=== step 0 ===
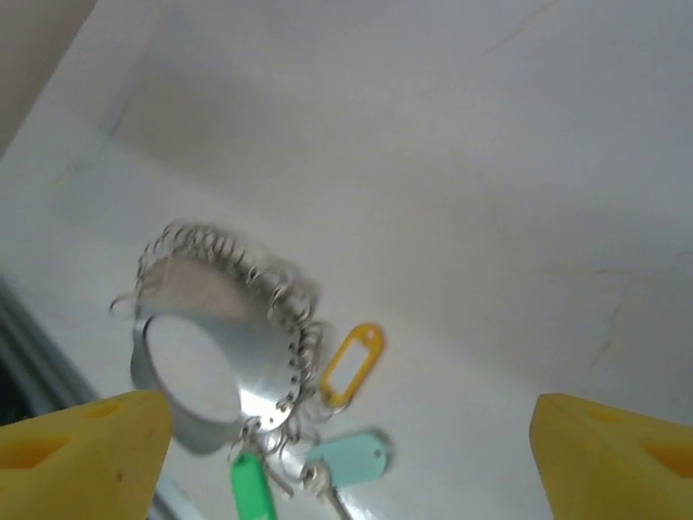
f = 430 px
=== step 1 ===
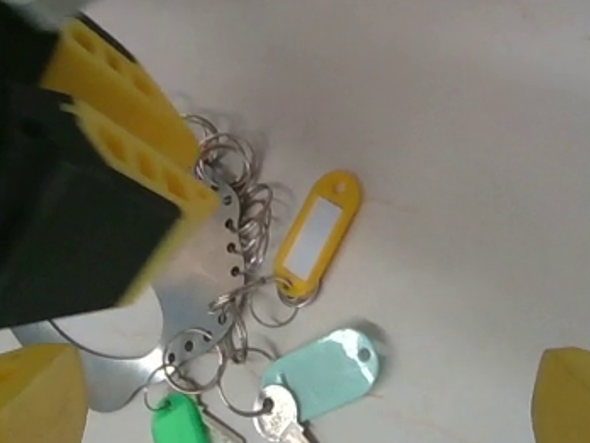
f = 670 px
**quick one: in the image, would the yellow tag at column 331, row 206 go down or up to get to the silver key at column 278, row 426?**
down

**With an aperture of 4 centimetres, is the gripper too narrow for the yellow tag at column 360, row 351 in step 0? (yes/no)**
No.

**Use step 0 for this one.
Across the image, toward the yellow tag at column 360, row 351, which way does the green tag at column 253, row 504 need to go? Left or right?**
right

